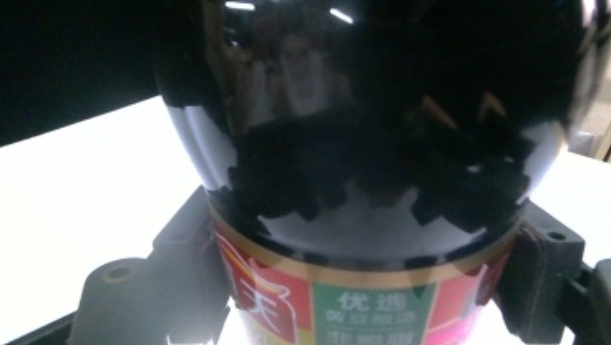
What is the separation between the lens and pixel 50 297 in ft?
0.675

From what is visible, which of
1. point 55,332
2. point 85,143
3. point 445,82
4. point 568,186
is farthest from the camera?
point 85,143

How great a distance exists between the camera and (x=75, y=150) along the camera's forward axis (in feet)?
1.143

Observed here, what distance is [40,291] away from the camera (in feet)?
0.691

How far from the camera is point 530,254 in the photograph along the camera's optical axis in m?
0.069

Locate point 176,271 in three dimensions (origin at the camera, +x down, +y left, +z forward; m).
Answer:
(0.018, 0.023, 0.066)

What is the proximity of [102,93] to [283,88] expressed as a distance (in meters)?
0.511

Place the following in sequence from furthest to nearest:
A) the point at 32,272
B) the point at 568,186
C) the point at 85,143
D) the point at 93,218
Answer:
the point at 85,143
the point at 568,186
the point at 93,218
the point at 32,272

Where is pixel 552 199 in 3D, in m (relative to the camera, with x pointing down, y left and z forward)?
(0.020, -0.178, 0.254)

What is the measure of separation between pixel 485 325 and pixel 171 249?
172mm

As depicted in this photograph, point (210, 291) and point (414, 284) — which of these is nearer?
point (414, 284)

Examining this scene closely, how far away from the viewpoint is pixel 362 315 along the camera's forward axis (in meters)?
0.048

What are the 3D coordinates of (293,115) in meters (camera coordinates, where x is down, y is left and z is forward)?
(-0.005, 0.001, 0.034)

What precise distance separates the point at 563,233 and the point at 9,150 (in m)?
0.442

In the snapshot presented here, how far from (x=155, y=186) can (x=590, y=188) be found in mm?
362

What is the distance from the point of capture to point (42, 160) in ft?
1.100

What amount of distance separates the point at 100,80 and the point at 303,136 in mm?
512

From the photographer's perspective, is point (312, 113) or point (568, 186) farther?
point (568, 186)

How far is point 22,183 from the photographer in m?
0.305

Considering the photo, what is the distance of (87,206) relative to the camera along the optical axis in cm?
27.4

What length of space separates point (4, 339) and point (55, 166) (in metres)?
0.179

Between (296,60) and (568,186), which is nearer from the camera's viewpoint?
(296,60)

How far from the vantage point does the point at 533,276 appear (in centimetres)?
6.7
